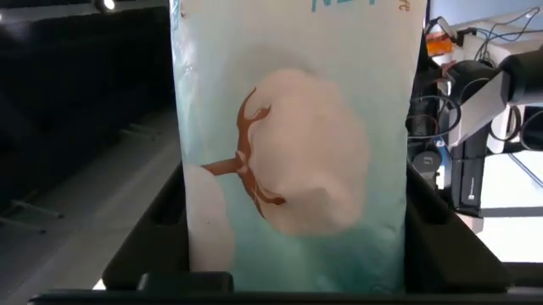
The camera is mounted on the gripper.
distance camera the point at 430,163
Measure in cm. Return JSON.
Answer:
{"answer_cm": 62.2}
